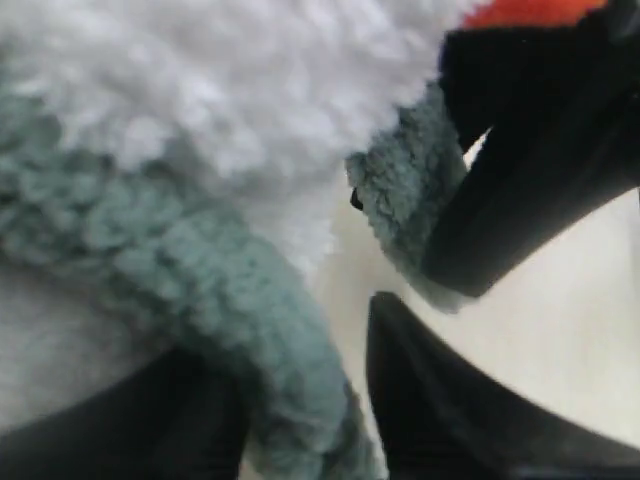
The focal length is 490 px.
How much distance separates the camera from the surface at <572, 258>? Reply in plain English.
Along the camera's viewing axis, the surface at <572, 258> is 0.309 m out.
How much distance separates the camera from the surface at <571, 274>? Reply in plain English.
Along the camera's viewing axis, the surface at <571, 274> is 0.301 m out.
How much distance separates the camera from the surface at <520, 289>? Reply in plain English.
Along the camera's viewing axis, the surface at <520, 289> is 0.273 m out.
